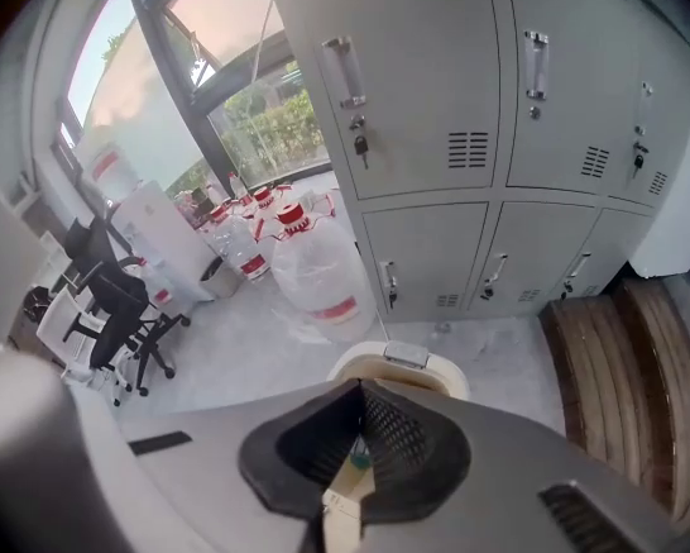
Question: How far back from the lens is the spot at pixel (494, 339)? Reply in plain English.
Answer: Looking through the camera, the spot at pixel (494, 339) is about 54.0 centimetres away.

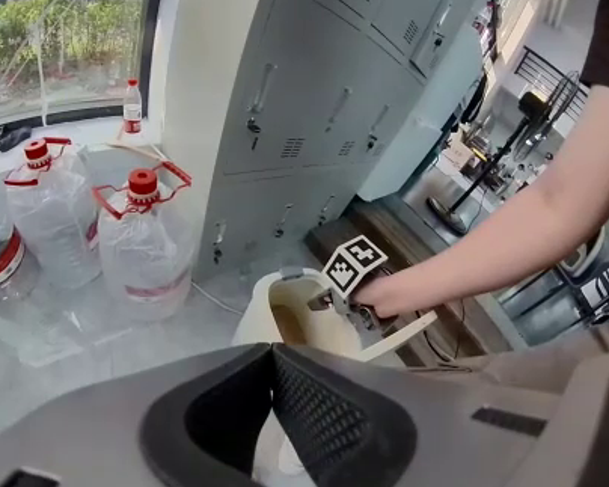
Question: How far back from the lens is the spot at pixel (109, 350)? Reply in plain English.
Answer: Looking through the camera, the spot at pixel (109, 350) is about 53.4 centimetres away.

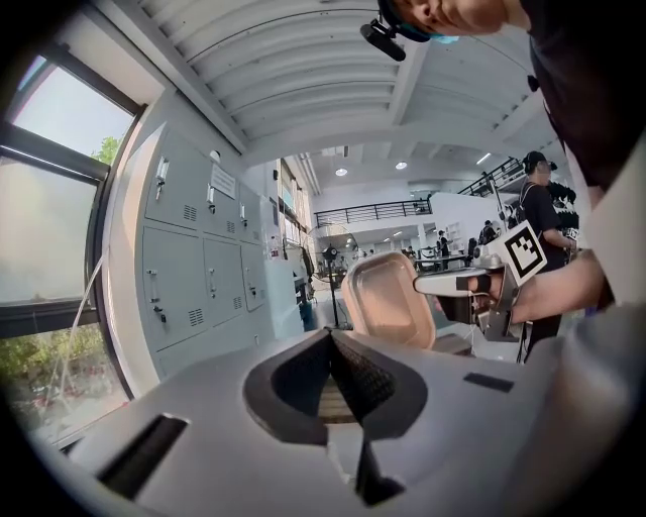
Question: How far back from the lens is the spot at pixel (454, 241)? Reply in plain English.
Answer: Looking through the camera, the spot at pixel (454, 241) is about 485.2 centimetres away.

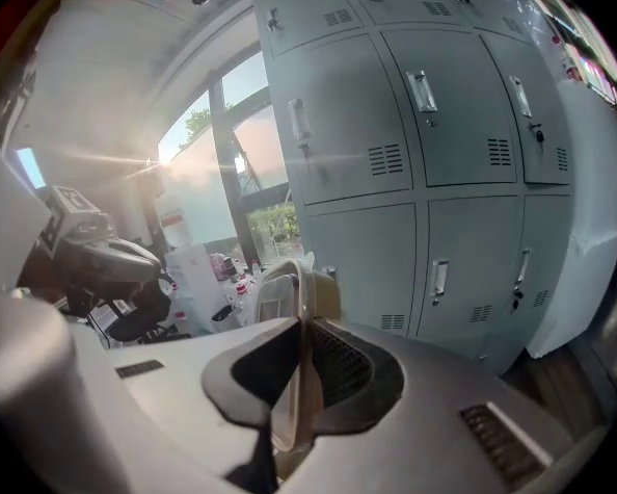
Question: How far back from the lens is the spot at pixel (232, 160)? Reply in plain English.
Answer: Looking through the camera, the spot at pixel (232, 160) is about 129.5 centimetres away.

